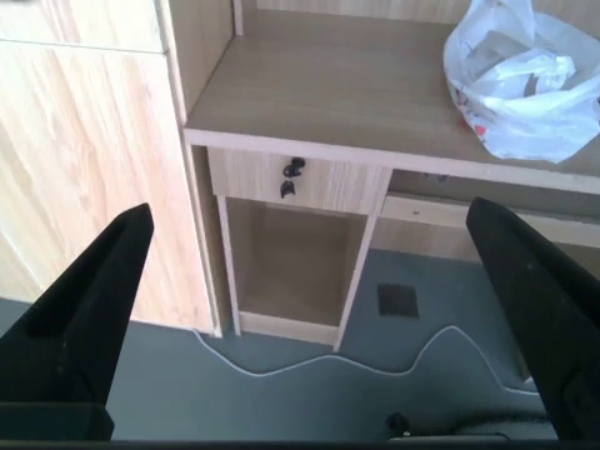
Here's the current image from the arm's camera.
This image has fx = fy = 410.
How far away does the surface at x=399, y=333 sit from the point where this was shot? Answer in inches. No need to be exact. 43 in
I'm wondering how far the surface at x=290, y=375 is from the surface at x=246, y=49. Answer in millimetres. 743 mm
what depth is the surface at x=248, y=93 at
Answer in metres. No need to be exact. 0.64 m
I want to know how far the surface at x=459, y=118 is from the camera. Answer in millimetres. 632 mm
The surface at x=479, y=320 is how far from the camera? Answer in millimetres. 1132 mm
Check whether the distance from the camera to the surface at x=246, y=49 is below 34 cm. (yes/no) No
